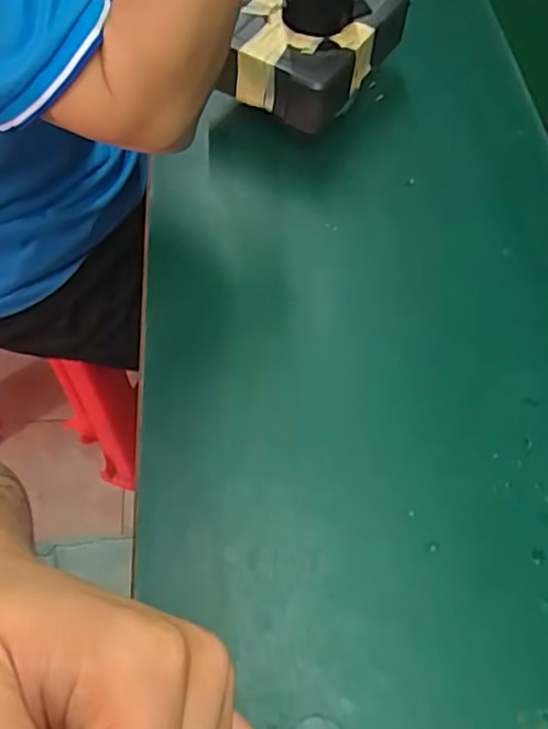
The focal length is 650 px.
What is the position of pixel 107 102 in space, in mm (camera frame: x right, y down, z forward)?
(-111, -174, 411)

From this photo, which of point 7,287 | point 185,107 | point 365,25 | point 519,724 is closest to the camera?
point 519,724

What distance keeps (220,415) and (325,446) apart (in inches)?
2.81

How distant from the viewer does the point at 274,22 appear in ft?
1.732

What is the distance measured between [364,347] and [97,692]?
1.192ft

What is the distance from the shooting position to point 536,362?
47.4 centimetres

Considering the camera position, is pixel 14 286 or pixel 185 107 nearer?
pixel 185 107

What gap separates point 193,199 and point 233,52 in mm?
122

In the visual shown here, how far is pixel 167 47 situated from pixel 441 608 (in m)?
0.375

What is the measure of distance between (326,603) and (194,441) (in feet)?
0.405

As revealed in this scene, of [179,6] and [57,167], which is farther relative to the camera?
[57,167]

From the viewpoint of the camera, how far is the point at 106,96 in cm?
40.7

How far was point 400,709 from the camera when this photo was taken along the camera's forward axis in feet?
1.191

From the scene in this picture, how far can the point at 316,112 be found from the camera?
0.531 m

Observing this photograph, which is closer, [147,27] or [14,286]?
[147,27]

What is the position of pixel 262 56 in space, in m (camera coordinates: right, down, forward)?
(-0.010, -0.248, 0.503)

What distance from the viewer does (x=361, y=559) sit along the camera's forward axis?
0.398 meters

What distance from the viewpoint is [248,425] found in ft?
1.419

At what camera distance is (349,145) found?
0.566m

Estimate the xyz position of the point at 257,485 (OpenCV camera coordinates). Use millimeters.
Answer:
(-11, 74, 412)

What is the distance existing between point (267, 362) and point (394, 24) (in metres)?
0.339

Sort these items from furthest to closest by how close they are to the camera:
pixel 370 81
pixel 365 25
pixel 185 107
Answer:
pixel 370 81, pixel 365 25, pixel 185 107

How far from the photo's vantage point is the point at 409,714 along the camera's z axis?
36.2 centimetres
